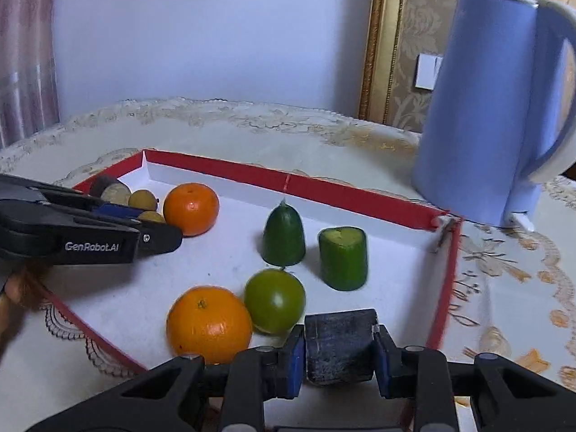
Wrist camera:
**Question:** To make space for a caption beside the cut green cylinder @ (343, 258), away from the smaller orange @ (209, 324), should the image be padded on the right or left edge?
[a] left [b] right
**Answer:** [b]

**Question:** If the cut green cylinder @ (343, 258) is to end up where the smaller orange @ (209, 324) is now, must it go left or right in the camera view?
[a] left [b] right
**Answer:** [a]

